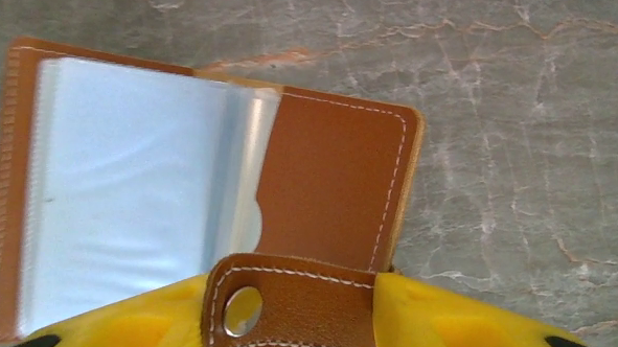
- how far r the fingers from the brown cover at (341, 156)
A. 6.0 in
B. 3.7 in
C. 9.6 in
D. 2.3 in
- D. 2.3 in
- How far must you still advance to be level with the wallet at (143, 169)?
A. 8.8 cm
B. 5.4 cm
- B. 5.4 cm
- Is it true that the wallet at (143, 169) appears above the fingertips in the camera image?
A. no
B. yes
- B. yes
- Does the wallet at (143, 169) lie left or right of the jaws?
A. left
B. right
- A. left
